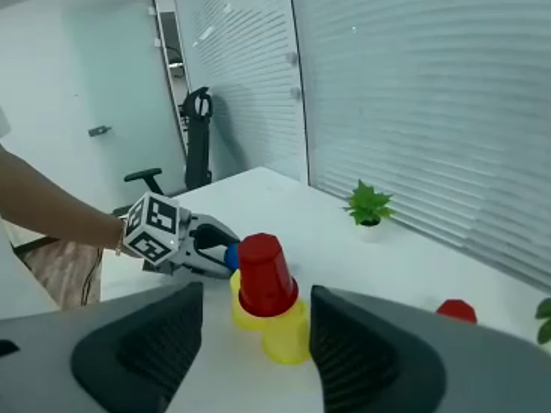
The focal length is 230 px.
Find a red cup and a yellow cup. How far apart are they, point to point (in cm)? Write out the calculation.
Red cup: at (267, 286), depth ≈ 22.3 cm
Yellow cup: at (287, 331), depth ≈ 22.4 cm
Gap in the image plane ≈ 6.2 cm
Depth gap = 22.4 - 22.3 = 0.1 cm
Straight-line distance = sqrt(gap in the image plane^2 + depth gap^2) = sqrt(6.2^2 + 0.1^2) = 6.2 cm
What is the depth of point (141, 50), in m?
1.953
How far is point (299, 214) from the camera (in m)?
0.552
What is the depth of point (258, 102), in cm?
81.0
